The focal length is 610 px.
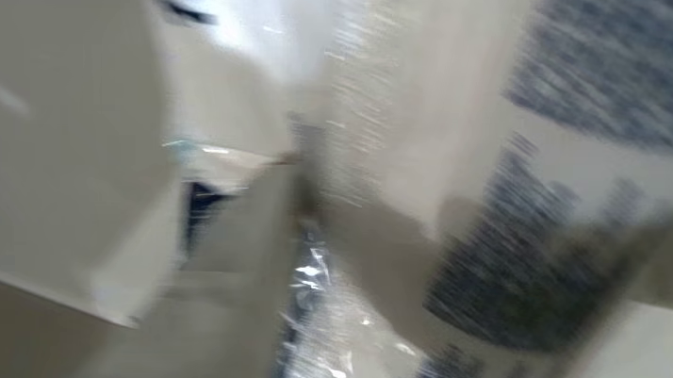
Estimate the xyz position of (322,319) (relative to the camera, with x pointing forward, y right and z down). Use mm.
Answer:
(141, -3, 30)

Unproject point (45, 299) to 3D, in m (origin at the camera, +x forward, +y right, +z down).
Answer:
(0.266, -0.117, 0.045)

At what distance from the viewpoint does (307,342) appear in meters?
0.144

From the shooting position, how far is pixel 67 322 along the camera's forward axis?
25.8 cm

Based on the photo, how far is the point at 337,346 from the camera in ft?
0.468

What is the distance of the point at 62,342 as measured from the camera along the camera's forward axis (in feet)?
0.826

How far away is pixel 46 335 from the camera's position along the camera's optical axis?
10.00 inches

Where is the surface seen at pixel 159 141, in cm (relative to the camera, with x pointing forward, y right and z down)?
(19.0, -5.1, -1.4)

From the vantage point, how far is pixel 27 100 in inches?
7.94

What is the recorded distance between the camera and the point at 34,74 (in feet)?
0.643

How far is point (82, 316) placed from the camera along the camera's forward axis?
0.260 metres

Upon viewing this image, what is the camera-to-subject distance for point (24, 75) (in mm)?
197
